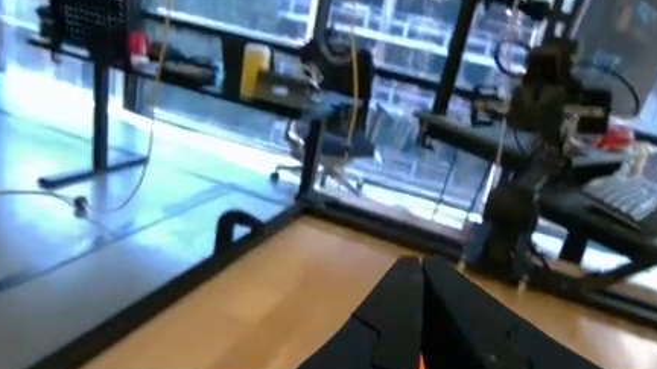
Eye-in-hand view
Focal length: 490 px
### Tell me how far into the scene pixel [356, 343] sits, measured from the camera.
~66 mm

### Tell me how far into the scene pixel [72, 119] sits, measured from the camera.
~3973 mm

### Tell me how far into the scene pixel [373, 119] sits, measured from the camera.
~3605 mm

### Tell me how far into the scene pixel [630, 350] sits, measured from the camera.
~679 mm

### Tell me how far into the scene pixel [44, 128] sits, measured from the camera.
~3712 mm

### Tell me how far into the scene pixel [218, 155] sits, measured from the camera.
~3932 mm

